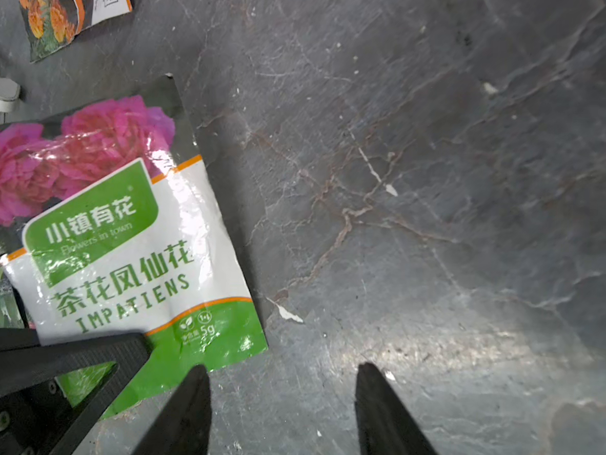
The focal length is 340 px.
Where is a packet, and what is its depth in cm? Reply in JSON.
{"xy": [84, 189], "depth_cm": 15.9}
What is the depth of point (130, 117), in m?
0.158
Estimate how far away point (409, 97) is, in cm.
13.4
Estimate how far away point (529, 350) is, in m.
0.121
